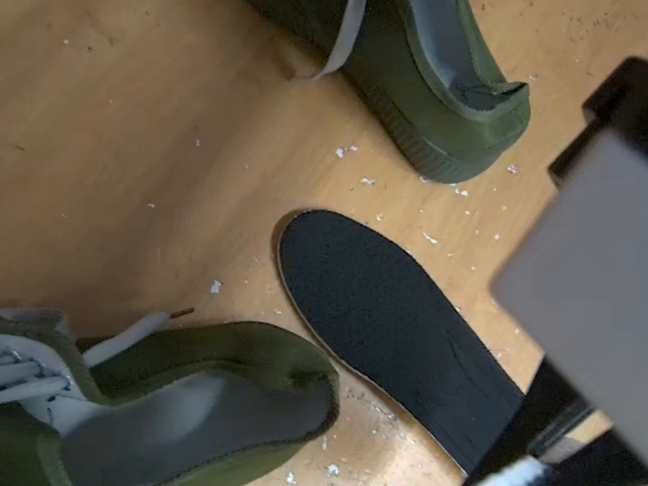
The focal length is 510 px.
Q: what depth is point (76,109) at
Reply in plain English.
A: From where the picture was taken, point (76,109) is about 28.2 centimetres away.
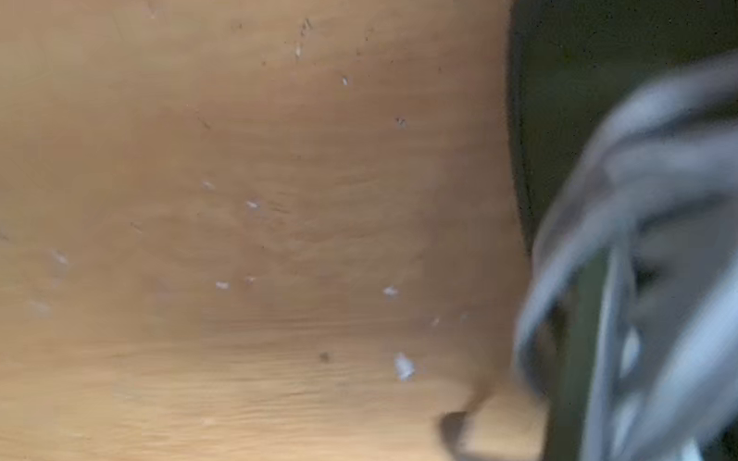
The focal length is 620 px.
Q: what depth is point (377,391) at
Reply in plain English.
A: From where the picture was taken, point (377,391) is about 17.3 centimetres away.
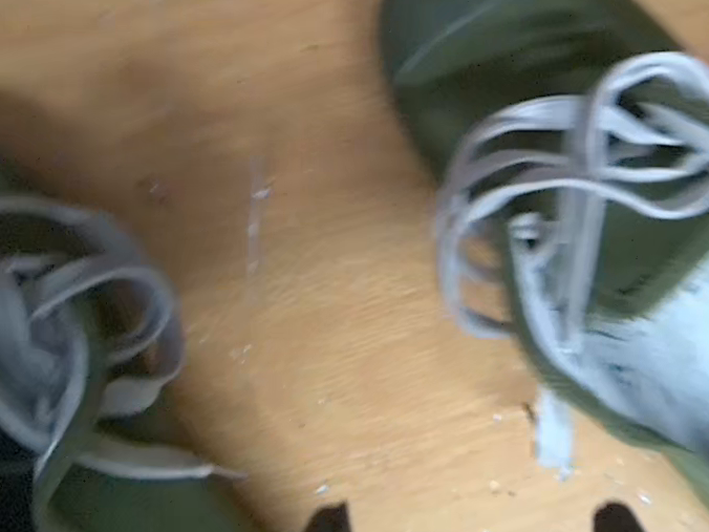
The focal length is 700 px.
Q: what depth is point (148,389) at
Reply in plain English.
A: From where the picture was taken, point (148,389) is about 23.6 centimetres away.
